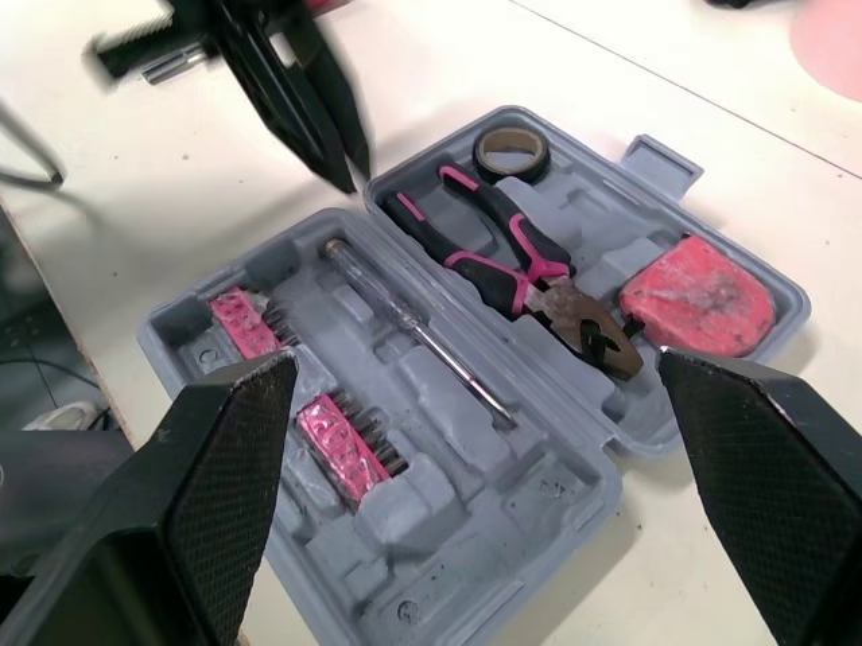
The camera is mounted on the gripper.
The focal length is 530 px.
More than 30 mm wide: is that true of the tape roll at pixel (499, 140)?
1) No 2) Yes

2

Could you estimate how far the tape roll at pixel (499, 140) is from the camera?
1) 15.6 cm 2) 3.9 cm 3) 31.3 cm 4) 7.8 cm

3

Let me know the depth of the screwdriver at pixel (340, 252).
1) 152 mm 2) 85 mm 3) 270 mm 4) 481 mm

3

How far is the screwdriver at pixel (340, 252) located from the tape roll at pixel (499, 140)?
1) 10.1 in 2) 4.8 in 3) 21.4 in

2

